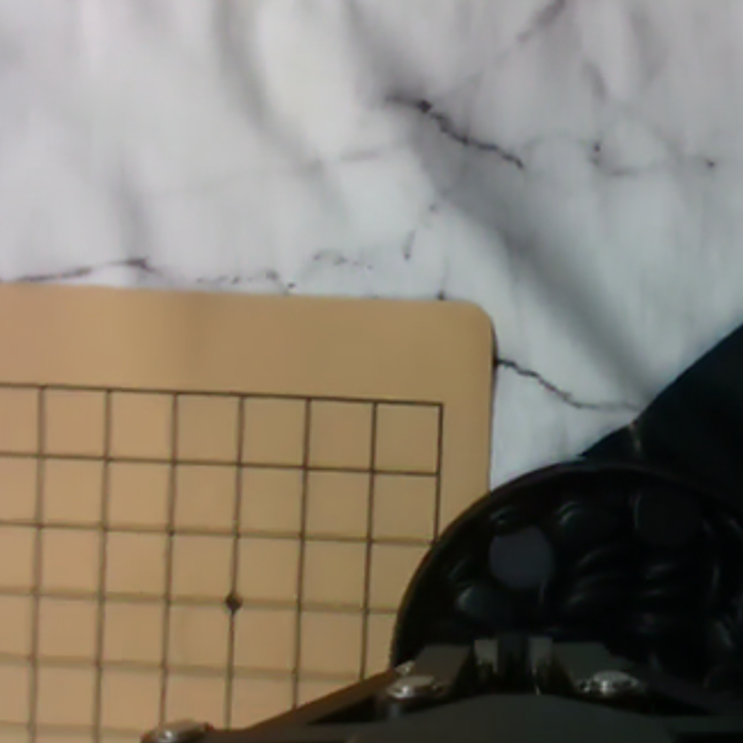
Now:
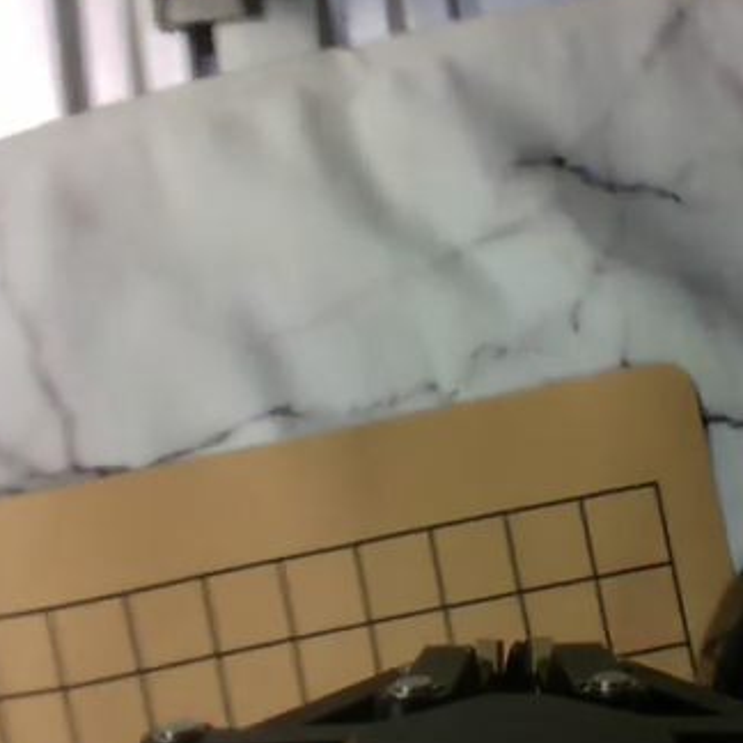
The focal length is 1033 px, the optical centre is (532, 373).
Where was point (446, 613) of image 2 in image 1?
[239, 470]
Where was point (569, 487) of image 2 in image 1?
[369, 390]
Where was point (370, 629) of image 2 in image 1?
[172, 467]
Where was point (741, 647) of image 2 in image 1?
[448, 547]
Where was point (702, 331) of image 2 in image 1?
[511, 284]
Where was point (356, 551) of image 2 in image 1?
[175, 399]
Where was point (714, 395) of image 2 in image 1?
[506, 341]
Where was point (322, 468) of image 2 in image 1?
[162, 321]
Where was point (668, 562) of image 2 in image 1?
[435, 474]
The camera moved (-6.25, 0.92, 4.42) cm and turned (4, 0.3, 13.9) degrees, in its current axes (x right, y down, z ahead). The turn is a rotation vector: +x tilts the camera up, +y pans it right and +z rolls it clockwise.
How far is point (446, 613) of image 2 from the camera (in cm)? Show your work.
Same point in image 1: (239, 470)
Lens distortion: small
With the camera's turn undone = (239, 470) rotated by (-4, -0.3, -13.9) degrees = (271, 612)
Disparity in x = 271 - 446 = -175 px
Pixels from centre = 271 - 532 = -261 px
Depth = (focal length · move right - pixels from centre · move ahead) / disparity = (1033 · (-6.25) - (-261) · 4.42) / (-175) = (-6456.25 - (-1153.62)) / (-175) = -5302.63 / (-175) = 30.3 cm
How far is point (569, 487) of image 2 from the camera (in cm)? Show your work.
Same point in image 1: (369, 390)
Lens distortion: small
With the camera's turn undone = (369, 390) rotated by (-4, -0.3, -13.9) degrees = (380, 501)
Disparity in x = 380 - 569 = -189 px
Pixels from centre = 380 - 532 = -152 px
Depth = (focal length · move right - pixels from centre · move ahead) / disparity = (1033 · (-6.25) - (-152) · 4.42) / (-189) = (-6456.25 - (-671.84)) / (-189) = -5784.41 / (-189) = 30.6 cm
